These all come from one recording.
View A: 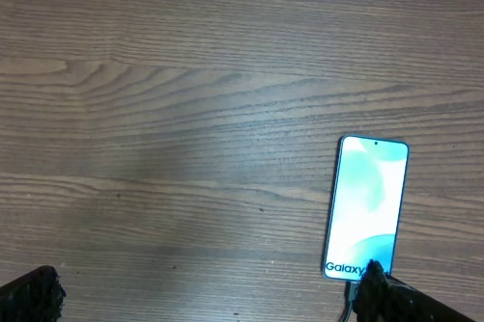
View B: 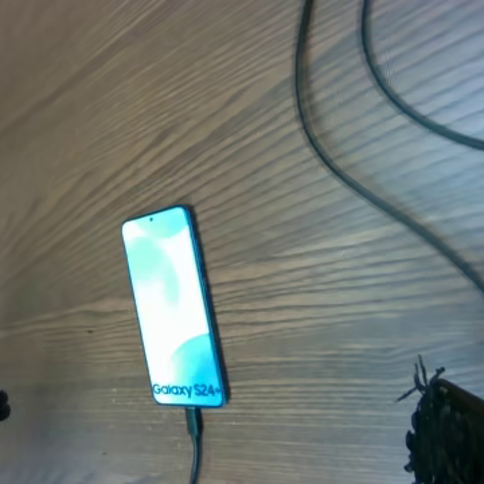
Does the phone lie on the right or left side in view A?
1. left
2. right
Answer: 2. right
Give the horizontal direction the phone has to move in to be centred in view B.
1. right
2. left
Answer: 1. right
